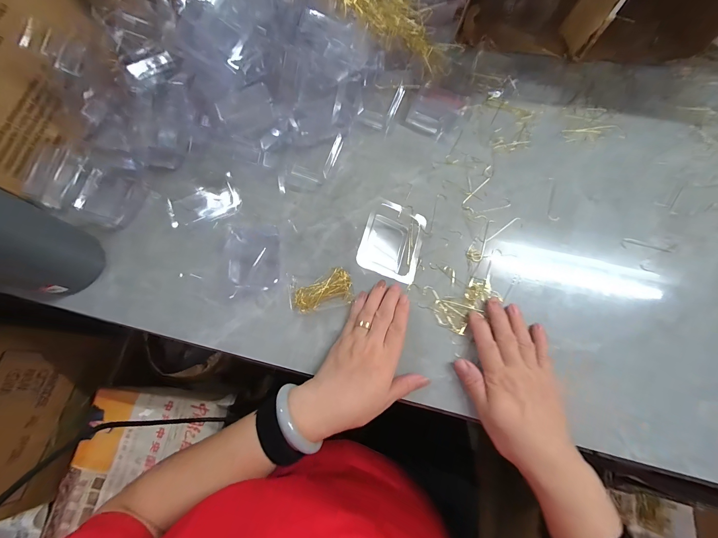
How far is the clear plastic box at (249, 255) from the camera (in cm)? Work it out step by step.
Opposite edges: (252, 227), (252, 290)
Actual span ≈ 7.9 cm
Apparent span = 290 - 227 = 63 px
Focal length ≈ 310 px
Distance = focal length · actual span / apparent span = 310 · 7.9 / 63 = 38.9 cm
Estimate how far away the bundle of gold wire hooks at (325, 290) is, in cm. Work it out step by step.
Opposite edges: (291, 299), (351, 282)
Actual span ≈ 7.6 cm
Apparent span = √((351 - 291)² + (299 - 282)²) = 62 px
Distance = focal length · actual span / apparent span = 310 · 7.6 / 62 = 38.0 cm
